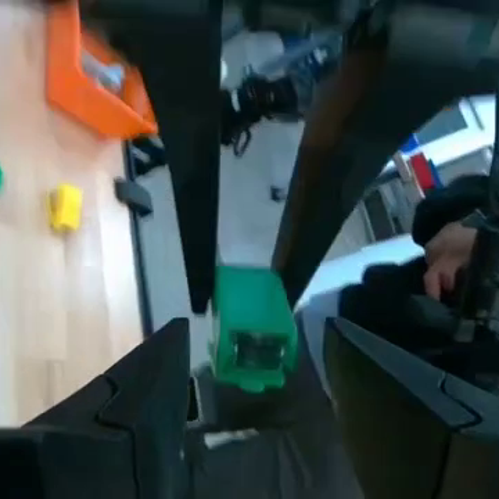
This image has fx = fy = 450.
Query: The gripper tips — how far from the green block seen at (254, 347)?
Result: Approx. 0.01 metres.
